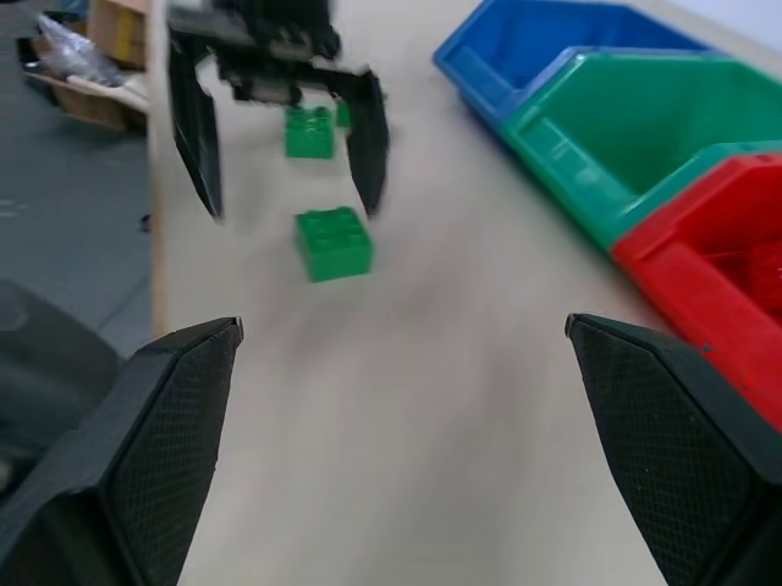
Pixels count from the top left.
i need the depth for the red block at (x=721, y=225)
I need it in mm. Tell me briefly. -> Its depth is about 238 mm.
Before the grasp: does the small green studded plastic brick at (x=332, y=238) fit within a 20 mm grip aperture? -> Nope
what depth is the small green studded plastic brick at (x=332, y=238) at
I need it in mm. Tell me briefly. -> I'd say 231 mm.
